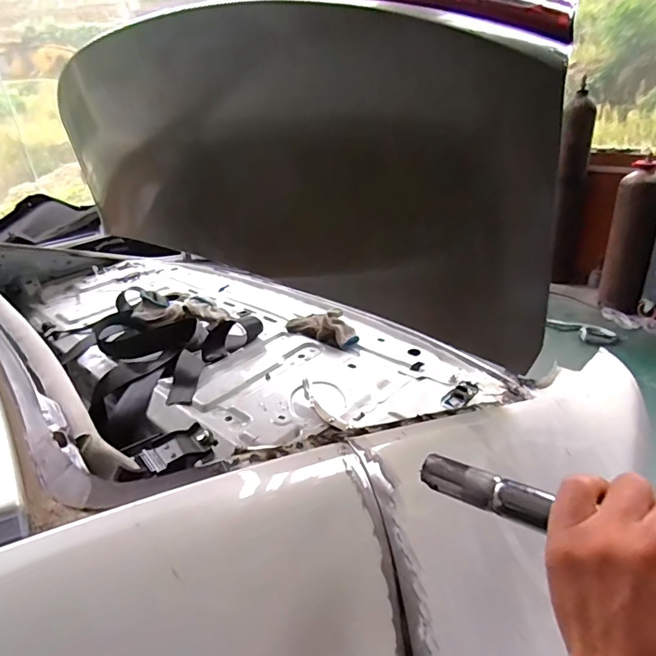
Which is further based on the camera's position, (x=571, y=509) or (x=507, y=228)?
(x=507, y=228)

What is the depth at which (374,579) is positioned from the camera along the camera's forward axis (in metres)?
0.33

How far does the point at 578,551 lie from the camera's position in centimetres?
22.1

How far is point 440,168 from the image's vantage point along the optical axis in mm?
539

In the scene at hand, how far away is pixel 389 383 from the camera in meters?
0.73

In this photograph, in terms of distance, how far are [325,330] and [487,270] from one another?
0.35m

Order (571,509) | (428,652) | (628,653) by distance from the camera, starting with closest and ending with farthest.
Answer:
(628,653) → (571,509) → (428,652)

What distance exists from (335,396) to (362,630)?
0.40m

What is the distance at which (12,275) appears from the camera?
119.2 centimetres

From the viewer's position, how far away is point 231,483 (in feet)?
0.98

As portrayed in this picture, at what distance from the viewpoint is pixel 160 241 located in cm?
107.2

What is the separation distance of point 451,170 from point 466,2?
0.19 metres

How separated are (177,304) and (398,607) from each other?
776 millimetres

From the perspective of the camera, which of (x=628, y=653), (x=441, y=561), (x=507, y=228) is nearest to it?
(x=628, y=653)

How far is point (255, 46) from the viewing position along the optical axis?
1219 mm

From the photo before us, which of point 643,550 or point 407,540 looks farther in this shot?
point 407,540

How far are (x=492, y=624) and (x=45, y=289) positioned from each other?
50.90 inches

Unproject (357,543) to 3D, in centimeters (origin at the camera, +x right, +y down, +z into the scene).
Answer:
(2.1, 15.4, 32.9)

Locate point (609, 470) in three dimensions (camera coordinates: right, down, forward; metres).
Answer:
(0.369, 0.188, 0.605)

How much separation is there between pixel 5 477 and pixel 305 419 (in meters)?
0.42

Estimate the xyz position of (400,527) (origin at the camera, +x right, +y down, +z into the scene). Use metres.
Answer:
(0.056, 0.154, 0.355)

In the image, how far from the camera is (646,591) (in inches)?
7.77

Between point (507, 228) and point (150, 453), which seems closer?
point (507, 228)
